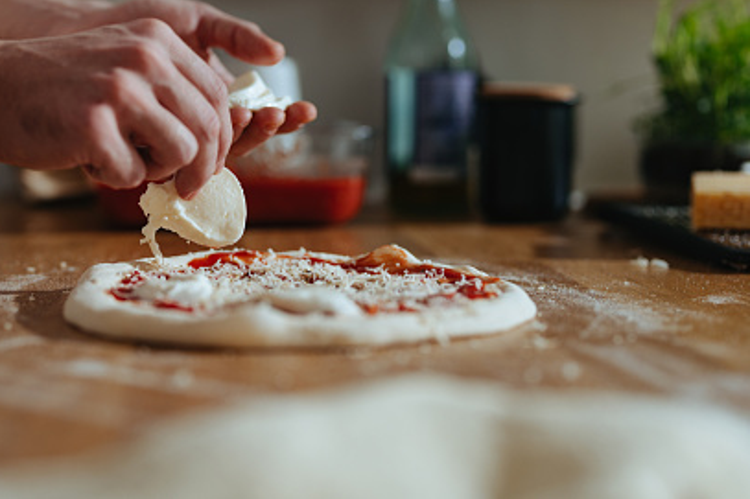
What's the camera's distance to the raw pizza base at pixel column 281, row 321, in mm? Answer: 896 millimeters
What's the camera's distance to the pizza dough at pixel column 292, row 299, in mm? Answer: 928 millimeters
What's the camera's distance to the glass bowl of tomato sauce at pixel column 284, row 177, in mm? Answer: 1269 millimeters
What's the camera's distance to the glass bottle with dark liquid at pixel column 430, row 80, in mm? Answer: 1370 millimeters
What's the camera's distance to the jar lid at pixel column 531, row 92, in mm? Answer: 1295 millimeters
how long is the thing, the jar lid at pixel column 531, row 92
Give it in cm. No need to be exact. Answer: 8 centimeters
